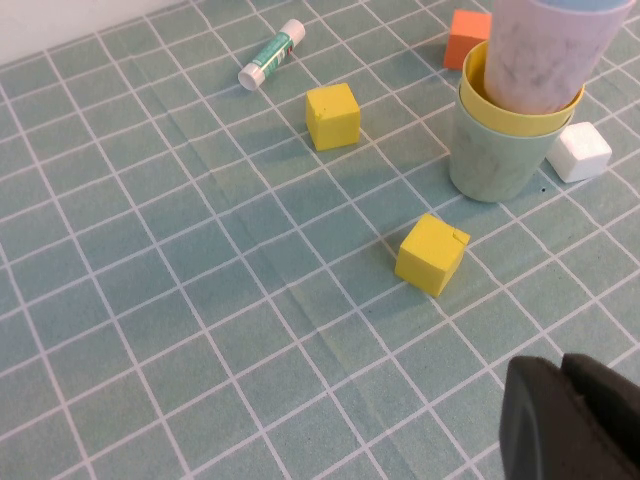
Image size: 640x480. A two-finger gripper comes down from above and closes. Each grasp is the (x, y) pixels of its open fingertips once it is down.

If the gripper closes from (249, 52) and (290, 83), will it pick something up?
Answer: Yes

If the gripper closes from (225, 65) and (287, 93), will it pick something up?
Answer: Yes

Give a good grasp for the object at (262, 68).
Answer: [[246, 61], [310, 53]]

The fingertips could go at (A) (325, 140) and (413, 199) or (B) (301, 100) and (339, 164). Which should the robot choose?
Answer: B

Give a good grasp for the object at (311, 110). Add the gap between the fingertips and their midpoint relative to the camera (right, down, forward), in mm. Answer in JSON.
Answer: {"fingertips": [[298, 136], [364, 120]], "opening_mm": 57, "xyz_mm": [8, -96, 495]}

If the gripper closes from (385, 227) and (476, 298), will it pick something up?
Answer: Yes

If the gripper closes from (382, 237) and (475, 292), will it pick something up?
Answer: Yes

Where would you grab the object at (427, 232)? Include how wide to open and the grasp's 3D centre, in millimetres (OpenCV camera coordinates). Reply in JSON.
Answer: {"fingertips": [[393, 242], [466, 283]], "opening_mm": 58, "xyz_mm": [75, 11, 426]}

